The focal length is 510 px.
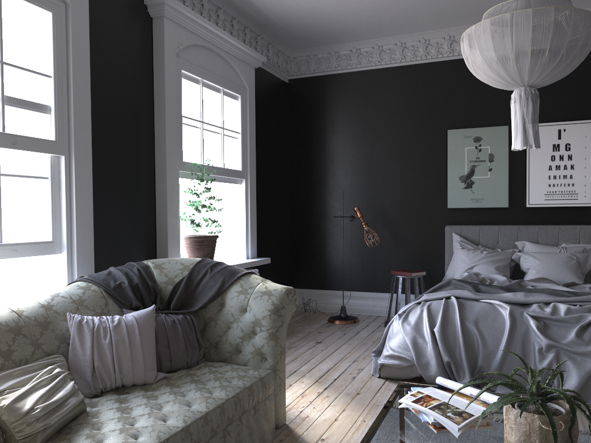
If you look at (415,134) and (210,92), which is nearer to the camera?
(210,92)

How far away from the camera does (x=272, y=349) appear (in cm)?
344

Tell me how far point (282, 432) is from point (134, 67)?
3.34m

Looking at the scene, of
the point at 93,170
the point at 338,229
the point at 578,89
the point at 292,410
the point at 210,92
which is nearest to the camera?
the point at 292,410

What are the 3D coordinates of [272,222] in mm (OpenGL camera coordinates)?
(-325, 125, -7289)

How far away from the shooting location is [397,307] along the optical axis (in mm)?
6449

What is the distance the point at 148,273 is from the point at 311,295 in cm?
435

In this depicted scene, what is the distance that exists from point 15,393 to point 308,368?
2930mm

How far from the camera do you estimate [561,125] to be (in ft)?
20.8

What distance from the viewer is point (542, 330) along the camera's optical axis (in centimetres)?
405

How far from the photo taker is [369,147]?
7.34 m

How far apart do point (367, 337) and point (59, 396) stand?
4.17m

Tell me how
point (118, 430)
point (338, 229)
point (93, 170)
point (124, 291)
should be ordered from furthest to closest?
1. point (338, 229)
2. point (93, 170)
3. point (124, 291)
4. point (118, 430)

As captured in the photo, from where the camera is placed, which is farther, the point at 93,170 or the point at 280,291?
the point at 93,170

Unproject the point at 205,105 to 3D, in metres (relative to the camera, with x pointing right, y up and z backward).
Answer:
(-0.97, 1.36, -5.51)

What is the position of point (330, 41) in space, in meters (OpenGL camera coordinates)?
(0.49, 2.69, -7.25)

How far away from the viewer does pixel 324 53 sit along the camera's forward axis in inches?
295

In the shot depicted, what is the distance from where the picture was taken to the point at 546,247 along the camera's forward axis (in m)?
6.20

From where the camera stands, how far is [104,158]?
4.26 metres

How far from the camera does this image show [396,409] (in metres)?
2.32

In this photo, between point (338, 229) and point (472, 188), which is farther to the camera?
point (338, 229)

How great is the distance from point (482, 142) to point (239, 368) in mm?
4853

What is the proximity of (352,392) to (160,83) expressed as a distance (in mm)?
3272
